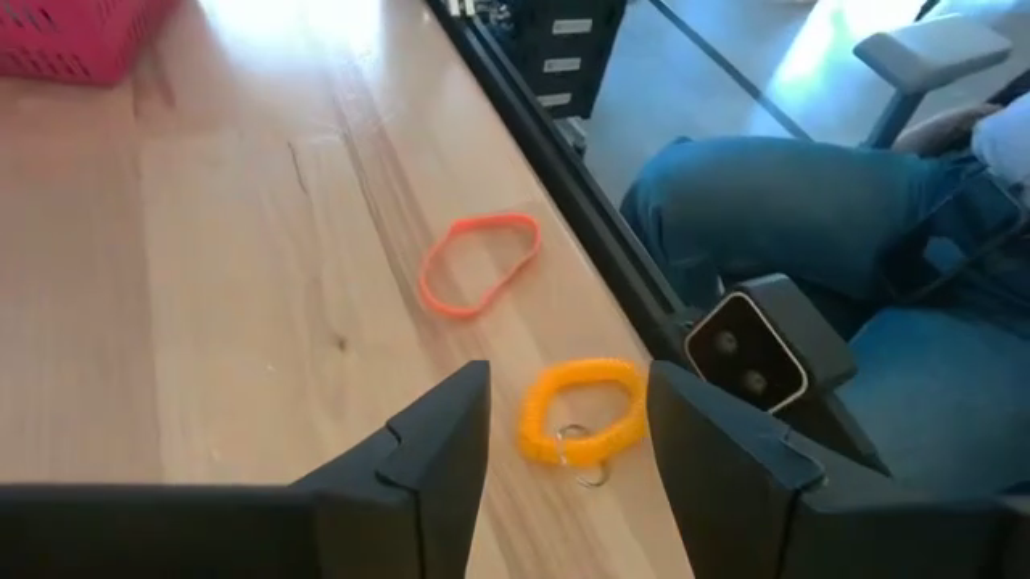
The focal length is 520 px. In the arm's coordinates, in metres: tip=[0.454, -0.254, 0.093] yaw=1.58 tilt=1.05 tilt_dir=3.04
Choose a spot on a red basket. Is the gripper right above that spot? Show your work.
Red basket: at (73, 41)
Spot straight below the gripper: (501, 518)
Error right in the picture: about -0.215 m
Error up in the picture: about 0.193 m
Picture right, in the arm's axes = (cos(yaw), sin(yaw)) = (cos(1.58), sin(1.58)) = (-0.009, 1.000)
Picture up, in the arm's axes = (-sin(yaw), cos(yaw)) = (-1.000, -0.009)
Move = error right * picture right + error up * picture up = -0.215 * (-0.009, 1.000) + 0.193 * (-1.000, -0.009) = (-0.191, -0.217) m
Goal = tip + move = (0.454, -0.254) + (-0.191, -0.217) = (0.263, -0.471) m
Length of the move = sqrt((-0.191)^2 + (-0.217)^2) = 0.289 m
Lined up (within 0.02 m)? 0.289 >= 0.02, so no
